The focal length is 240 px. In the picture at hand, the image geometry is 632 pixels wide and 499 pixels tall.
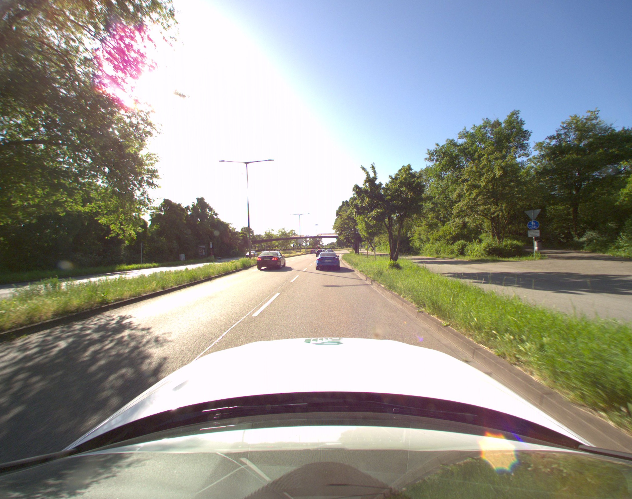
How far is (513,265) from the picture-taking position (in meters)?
13.0

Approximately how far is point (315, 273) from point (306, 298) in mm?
7931

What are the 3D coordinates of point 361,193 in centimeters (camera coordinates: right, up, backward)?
(229, 298, -1300)

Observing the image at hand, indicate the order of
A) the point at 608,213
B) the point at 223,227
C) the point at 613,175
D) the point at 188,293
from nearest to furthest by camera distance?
the point at 188,293, the point at 608,213, the point at 613,175, the point at 223,227

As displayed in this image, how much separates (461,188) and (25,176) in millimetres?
23388

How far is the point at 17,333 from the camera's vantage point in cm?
431

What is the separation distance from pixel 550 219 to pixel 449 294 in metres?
33.0

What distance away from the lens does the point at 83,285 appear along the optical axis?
9.61 m

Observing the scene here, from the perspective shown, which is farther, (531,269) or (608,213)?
(608,213)

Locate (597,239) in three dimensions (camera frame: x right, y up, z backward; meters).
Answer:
(23.87, 0.77, -20.39)

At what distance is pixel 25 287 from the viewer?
25.7 ft

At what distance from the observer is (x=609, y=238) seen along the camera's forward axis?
62.3 feet

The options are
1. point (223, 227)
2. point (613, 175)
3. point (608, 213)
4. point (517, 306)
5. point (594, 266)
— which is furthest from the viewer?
point (223, 227)

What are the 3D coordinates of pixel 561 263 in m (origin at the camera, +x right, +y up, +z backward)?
(12.68, -0.80, -12.43)

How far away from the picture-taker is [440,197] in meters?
27.7

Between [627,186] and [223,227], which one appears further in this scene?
[223,227]

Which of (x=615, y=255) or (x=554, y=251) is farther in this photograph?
(x=554, y=251)

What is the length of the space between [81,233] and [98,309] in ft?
86.8

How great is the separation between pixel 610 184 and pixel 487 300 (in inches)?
1020

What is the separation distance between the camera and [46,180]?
596 cm

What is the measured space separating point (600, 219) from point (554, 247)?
15.7 ft

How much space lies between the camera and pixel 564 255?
16.8 metres

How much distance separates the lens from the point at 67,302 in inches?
231
